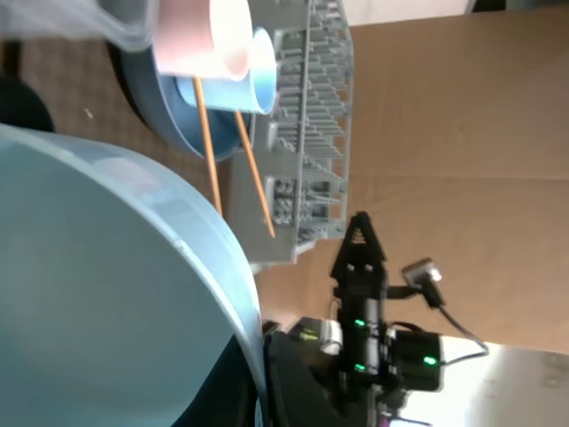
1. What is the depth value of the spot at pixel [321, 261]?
109.3 centimetres
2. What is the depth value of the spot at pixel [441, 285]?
101.5 centimetres
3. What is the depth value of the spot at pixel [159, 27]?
27.6 centimetres
